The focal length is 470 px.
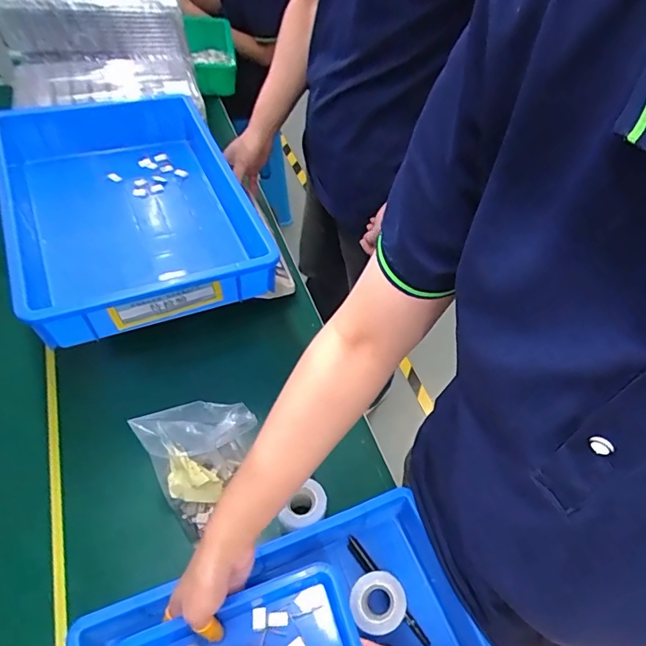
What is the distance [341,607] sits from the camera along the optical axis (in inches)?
17.51

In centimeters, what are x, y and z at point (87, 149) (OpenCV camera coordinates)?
(-38.8, -28.5, 85.3)

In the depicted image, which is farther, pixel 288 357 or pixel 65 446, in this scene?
pixel 288 357

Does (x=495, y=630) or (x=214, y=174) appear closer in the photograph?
(x=495, y=630)

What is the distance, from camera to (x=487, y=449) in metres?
0.301

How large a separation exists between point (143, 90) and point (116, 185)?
0.231 m

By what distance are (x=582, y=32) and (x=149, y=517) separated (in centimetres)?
66.0

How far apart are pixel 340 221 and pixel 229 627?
69.3 centimetres

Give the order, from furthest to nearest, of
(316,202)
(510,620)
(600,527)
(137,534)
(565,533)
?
(316,202) → (137,534) → (510,620) → (565,533) → (600,527)

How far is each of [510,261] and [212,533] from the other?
0.331m

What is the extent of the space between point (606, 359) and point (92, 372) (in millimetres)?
644

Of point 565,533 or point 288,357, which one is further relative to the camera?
point 288,357

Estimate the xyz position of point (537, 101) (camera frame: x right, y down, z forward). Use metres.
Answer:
(0.093, -0.095, 0.203)

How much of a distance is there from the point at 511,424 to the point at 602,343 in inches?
3.44

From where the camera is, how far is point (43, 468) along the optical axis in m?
0.670

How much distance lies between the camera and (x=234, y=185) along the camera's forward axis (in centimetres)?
87.4

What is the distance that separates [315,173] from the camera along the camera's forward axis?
890 mm

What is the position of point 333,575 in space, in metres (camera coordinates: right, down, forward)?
(0.011, 0.249, 0.447)

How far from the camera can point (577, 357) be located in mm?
208

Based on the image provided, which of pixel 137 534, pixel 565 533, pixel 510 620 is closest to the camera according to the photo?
pixel 565 533

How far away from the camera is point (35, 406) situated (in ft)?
2.366

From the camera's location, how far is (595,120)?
183 millimetres

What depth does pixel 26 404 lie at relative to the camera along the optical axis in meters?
0.717
